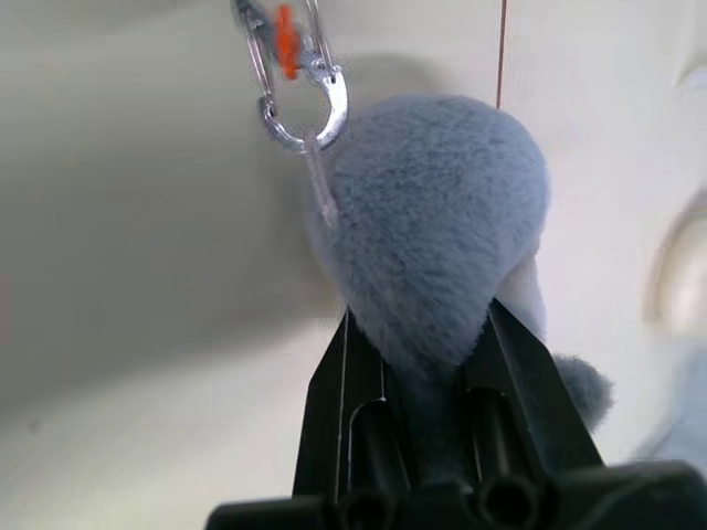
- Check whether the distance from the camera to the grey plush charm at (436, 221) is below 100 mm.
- yes
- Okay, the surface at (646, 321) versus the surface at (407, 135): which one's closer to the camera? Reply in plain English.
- Weighing the surface at (646, 321) against the surface at (407, 135) for camera distance, the nearer is the surface at (407, 135).
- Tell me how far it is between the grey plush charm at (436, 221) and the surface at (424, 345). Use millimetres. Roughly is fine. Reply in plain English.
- The distance separating the grey plush charm at (436, 221) and the surface at (424, 345) is roughly 19 mm.
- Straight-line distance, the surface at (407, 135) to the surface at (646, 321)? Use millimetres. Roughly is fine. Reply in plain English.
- Measured in 3D, the distance from the surface at (407, 135) to the surface at (646, 321) is 310 mm.
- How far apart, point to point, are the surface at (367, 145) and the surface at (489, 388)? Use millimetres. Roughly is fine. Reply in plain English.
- A straight line from the surface at (367, 145) to the surface at (489, 388) would be 41 mm long.
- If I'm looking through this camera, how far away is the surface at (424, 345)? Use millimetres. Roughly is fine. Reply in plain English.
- The surface at (424, 345) appears at a camera distance of 65 mm.
